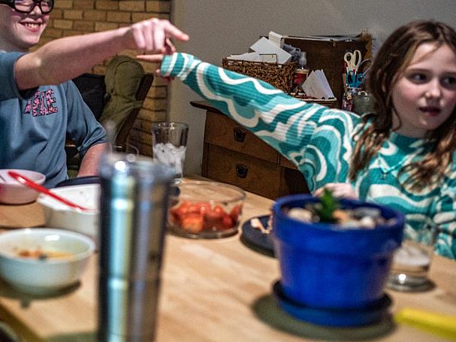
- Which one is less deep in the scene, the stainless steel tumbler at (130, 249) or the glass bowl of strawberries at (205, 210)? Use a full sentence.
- In this photo, of the stainless steel tumbler at (130, 249) and the glass bowl of strawberries at (205, 210), the one closer to the camera is the stainless steel tumbler.
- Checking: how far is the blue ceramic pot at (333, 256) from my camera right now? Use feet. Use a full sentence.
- In camera coordinates, the blue ceramic pot at (333, 256) has a depth of 4.6 feet.
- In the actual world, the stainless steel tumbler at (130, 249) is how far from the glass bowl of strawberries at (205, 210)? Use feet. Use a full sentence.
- Going straight from the stainless steel tumbler at (130, 249) to the glass bowl of strawberries at (205, 210) covers 1.6 feet.
